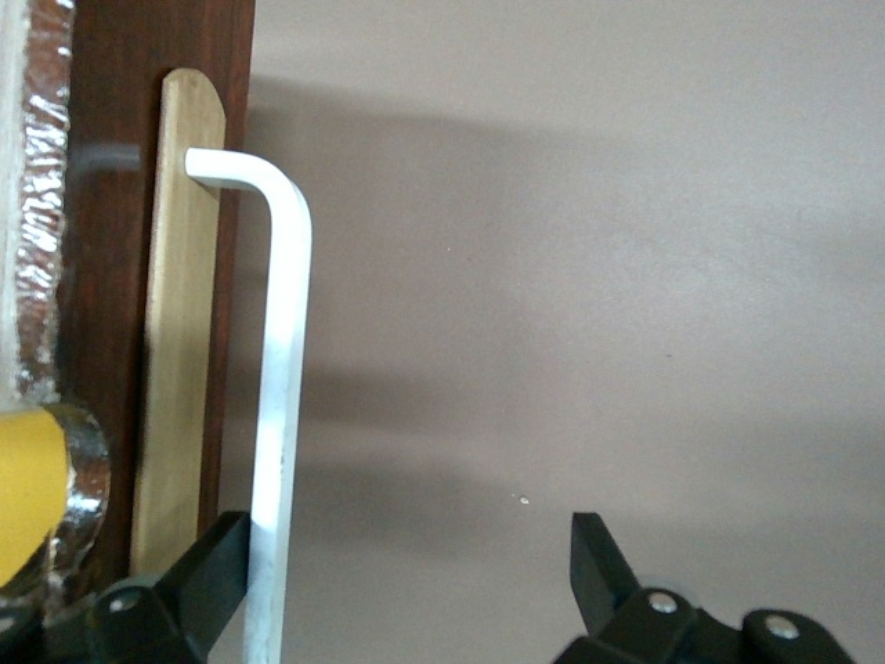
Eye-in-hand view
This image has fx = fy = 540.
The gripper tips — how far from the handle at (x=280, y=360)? 71 millimetres
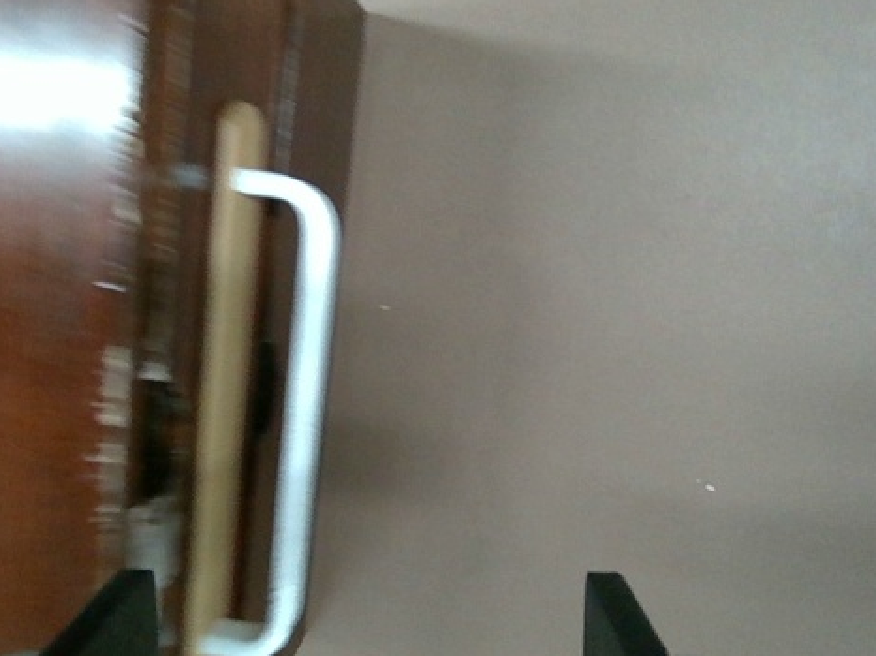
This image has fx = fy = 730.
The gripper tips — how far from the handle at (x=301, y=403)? 85 millimetres
